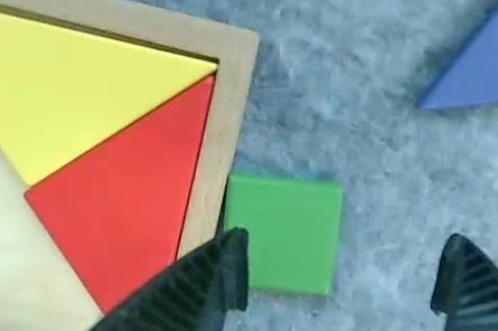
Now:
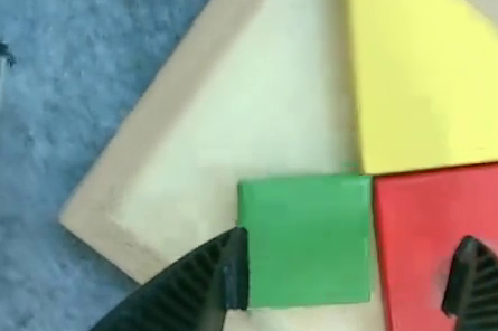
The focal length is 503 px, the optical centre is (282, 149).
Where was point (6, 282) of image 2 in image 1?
out of view
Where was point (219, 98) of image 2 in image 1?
out of view
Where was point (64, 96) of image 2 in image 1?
out of view
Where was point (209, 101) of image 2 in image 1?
out of view
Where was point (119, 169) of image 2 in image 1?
out of view
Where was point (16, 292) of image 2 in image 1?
out of view
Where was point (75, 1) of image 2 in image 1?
out of view
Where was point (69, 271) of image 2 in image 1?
out of view
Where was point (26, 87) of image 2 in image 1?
out of view
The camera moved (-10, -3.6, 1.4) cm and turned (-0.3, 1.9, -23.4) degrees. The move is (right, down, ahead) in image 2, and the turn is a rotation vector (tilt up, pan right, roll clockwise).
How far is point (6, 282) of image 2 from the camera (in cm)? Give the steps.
Same point in image 1: out of view, so can't triangulate
Depth ~ 14.9 cm
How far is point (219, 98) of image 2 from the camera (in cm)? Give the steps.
Same point in image 1: out of view, so can't triangulate
Depth ~ 13.8 cm
